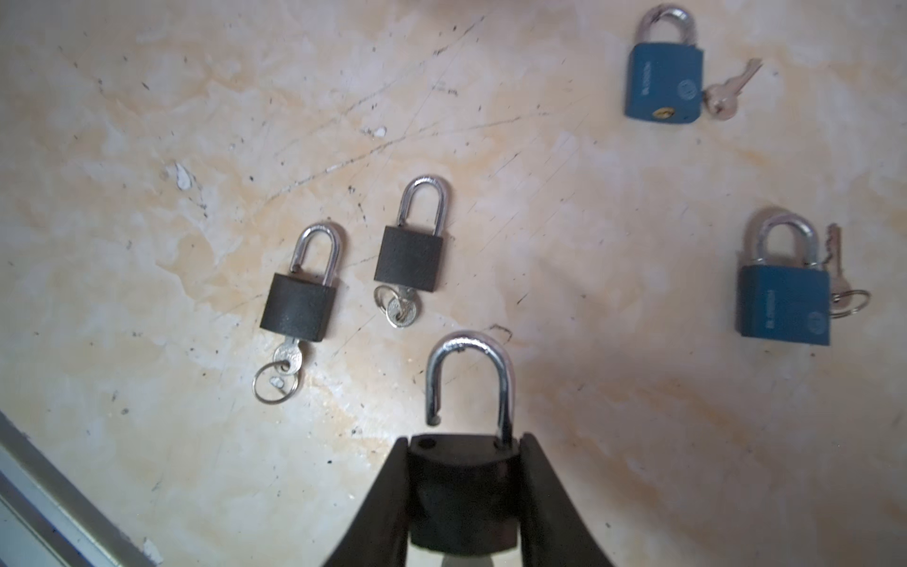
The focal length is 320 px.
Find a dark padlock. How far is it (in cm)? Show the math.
Position in the image: (407, 266)
Endpoints: (389, 225), (440, 235)
Apparent size = sqrt((440 - 389)^2 + (235 - 225)^2) = 52 px
True size: about 2.7 cm
Depth = focal length * true size / apparent size = 320 * 2.7 / 52 = 16.6 cm
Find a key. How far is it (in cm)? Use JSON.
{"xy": [719, 93], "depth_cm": 17.8}
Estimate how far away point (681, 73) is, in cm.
16.7
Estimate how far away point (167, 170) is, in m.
0.187
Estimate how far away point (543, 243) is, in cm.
17.5
